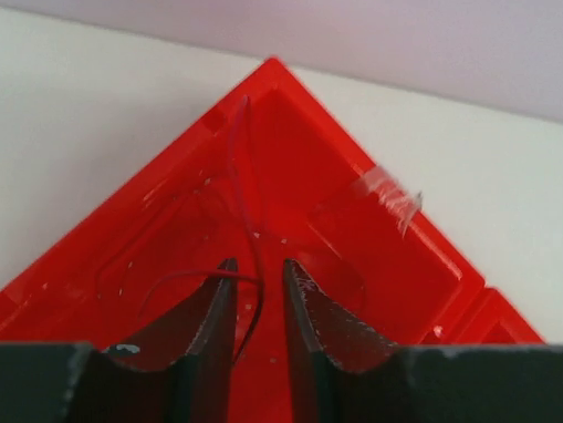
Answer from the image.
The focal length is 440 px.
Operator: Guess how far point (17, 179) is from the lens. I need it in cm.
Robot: 20.0 centimetres
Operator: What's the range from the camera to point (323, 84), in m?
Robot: 0.247 metres
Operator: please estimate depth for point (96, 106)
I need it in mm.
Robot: 215 millimetres
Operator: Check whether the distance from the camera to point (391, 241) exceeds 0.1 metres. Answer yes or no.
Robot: yes
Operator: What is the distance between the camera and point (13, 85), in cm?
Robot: 20.6 centimetres
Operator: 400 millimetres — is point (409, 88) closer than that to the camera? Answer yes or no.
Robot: yes
